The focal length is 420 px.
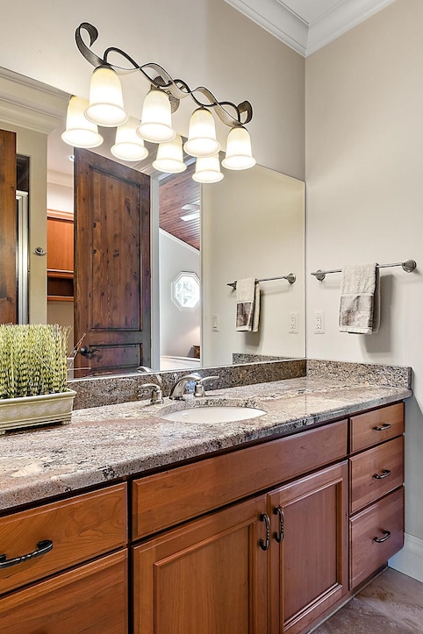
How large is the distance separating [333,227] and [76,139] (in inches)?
51.9

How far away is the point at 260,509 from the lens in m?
1.17

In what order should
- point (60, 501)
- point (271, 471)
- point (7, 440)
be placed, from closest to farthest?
point (60, 501)
point (7, 440)
point (271, 471)

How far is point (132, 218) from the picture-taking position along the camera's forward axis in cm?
164

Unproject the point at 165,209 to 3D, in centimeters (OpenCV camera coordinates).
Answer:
(-19, -44, 176)

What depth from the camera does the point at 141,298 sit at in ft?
5.44

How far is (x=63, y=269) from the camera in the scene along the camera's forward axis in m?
1.43

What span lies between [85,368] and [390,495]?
137cm

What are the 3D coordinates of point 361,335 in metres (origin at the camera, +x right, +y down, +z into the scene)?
(0.72, 0.09, 2.05)

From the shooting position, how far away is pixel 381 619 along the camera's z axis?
1551mm

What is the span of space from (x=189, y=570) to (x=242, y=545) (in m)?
0.19

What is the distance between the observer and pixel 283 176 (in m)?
2.24

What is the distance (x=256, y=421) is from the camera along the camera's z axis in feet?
4.06

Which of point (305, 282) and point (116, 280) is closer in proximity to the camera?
point (116, 280)

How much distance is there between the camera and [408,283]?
74.4 inches

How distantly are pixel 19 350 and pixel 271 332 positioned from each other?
4.45 feet

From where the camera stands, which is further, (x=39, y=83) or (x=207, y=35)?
(x=207, y=35)

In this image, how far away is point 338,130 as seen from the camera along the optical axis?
2.21 m

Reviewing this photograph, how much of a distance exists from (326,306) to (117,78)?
55.4 inches

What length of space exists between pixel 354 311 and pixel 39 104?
1.50 meters

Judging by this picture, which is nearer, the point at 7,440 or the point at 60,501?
the point at 60,501

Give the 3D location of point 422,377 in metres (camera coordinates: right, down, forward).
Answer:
(0.91, 0.27, 1.84)

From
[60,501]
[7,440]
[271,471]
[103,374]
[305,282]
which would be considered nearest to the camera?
[60,501]
